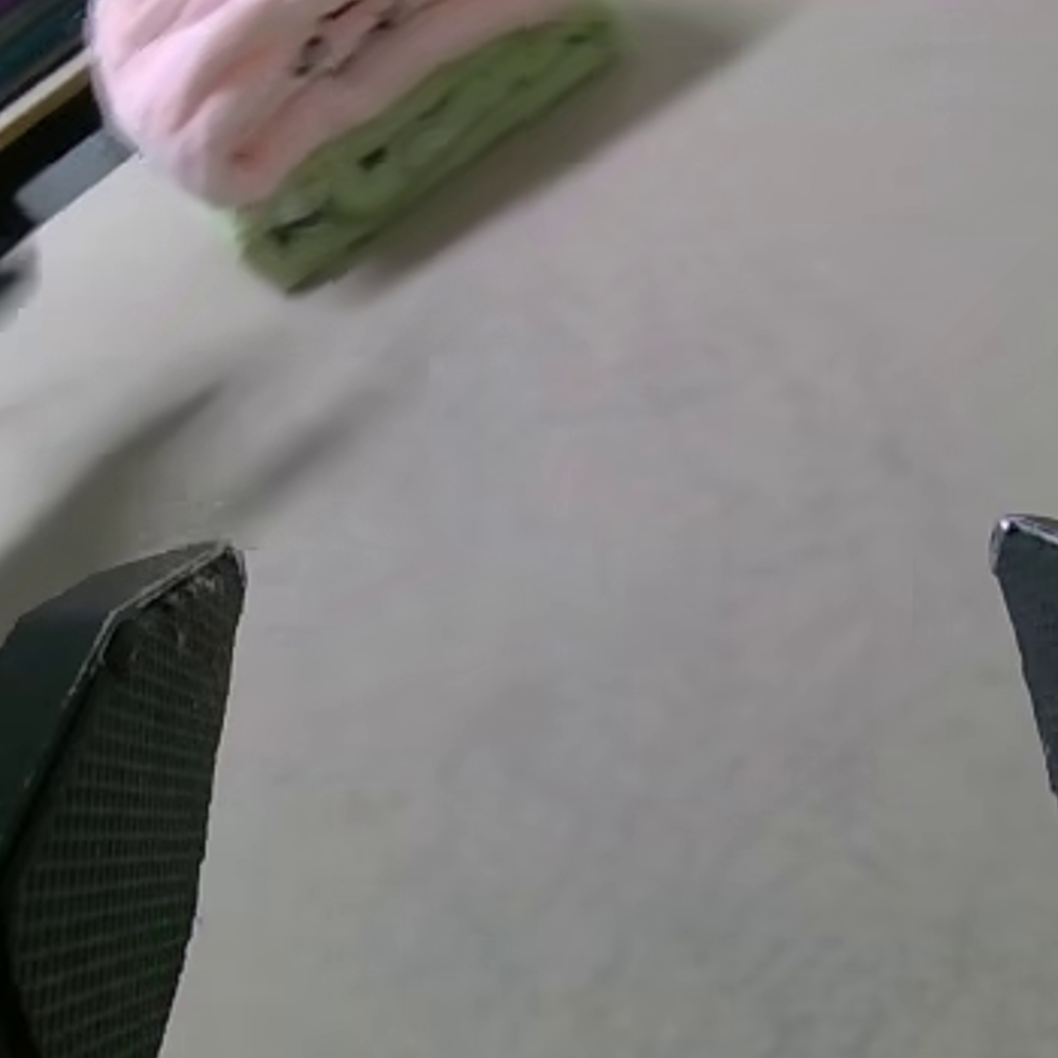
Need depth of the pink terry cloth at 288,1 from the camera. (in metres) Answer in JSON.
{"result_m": 0.382}
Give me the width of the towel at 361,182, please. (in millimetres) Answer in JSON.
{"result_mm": 31}
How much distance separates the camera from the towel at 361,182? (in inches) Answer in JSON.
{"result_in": 17.0}
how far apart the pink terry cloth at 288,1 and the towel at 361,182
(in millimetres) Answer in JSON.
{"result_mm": 69}
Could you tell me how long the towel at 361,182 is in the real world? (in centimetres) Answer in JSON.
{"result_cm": 15.9}
